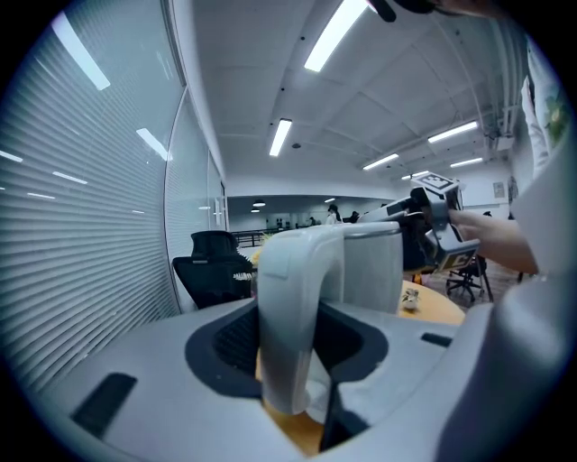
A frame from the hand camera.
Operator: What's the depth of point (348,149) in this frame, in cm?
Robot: Approx. 375.4 cm
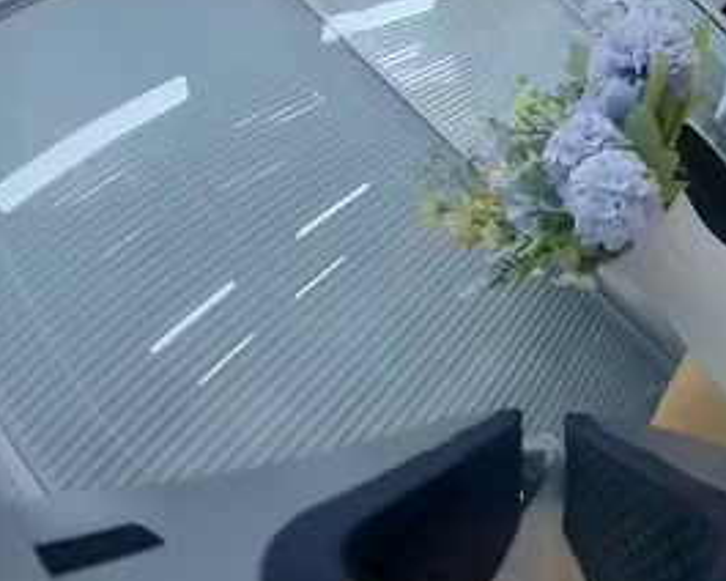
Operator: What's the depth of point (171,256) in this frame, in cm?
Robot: Approx. 82.3 cm
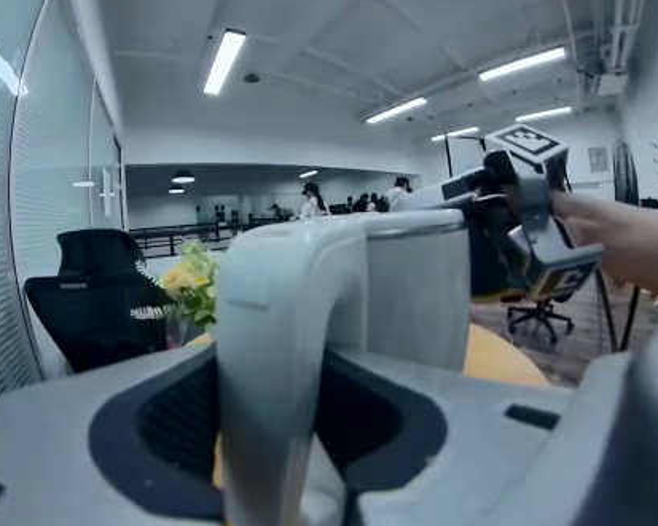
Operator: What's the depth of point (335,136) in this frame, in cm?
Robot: Approx. 431.7 cm
